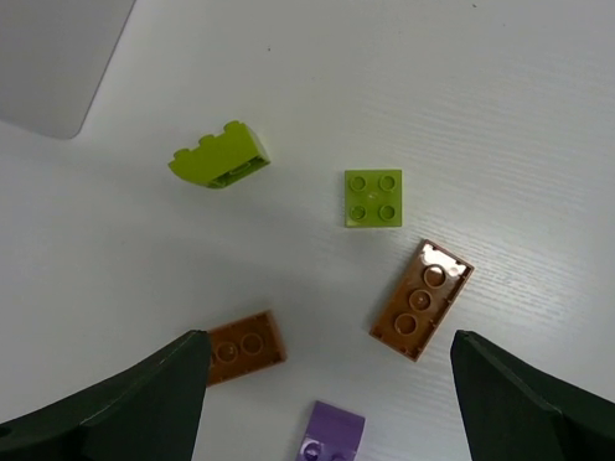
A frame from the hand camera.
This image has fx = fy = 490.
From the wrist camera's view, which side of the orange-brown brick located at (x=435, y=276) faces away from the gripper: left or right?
Right.
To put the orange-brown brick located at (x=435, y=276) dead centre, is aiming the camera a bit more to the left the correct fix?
No.
